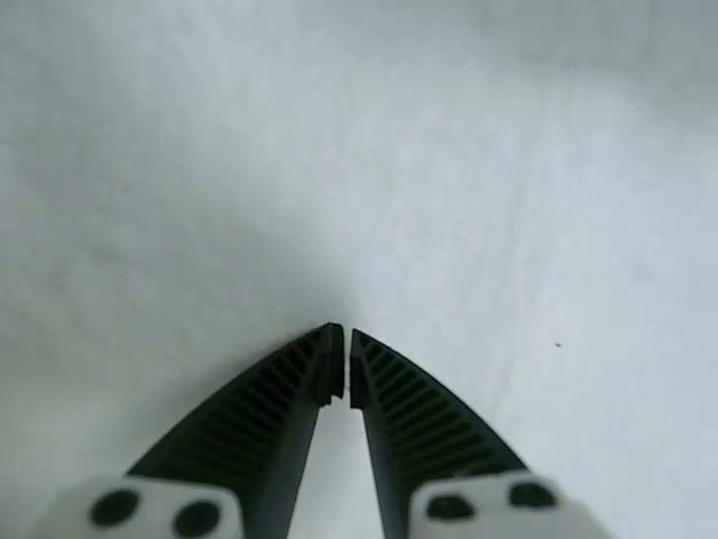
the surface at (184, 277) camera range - 12.0 centimetres
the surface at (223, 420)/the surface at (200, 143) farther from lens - The surface at (200, 143)
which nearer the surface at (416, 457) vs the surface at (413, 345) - The surface at (416, 457)
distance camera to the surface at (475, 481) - 7.8 centimetres
